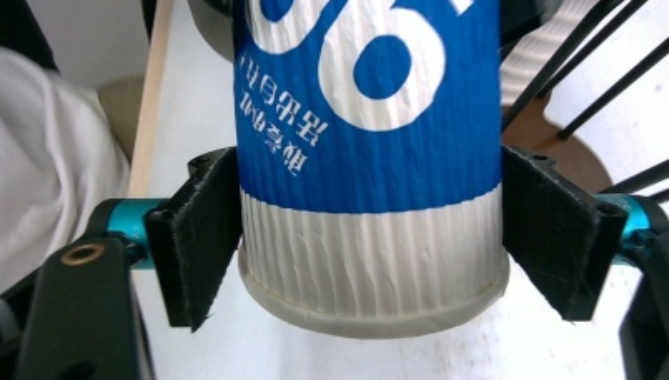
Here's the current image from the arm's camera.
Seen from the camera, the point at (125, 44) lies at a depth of 105.7cm.
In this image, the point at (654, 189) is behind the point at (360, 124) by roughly 19.7cm.
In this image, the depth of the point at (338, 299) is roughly 8.0cm.
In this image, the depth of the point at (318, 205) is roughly 7.8cm.
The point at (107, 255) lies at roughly 6.7cm from the camera.
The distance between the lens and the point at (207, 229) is 8.6cm.
